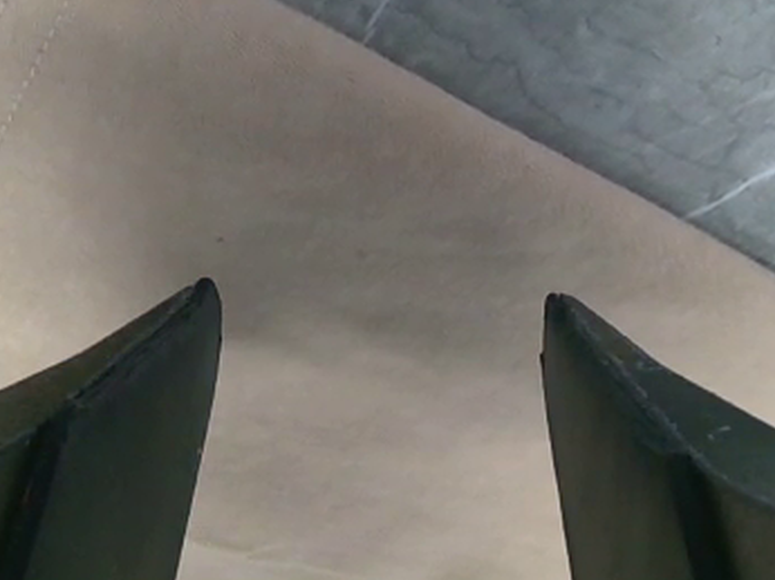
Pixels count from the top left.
Query: What's the along-axis gap between the gripper tips and the tan cloth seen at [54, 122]?
Result: 1.7 centimetres.
Query: How far does the tan cloth sit to either side of the jaws?
Result: Left: 5.1 centimetres.
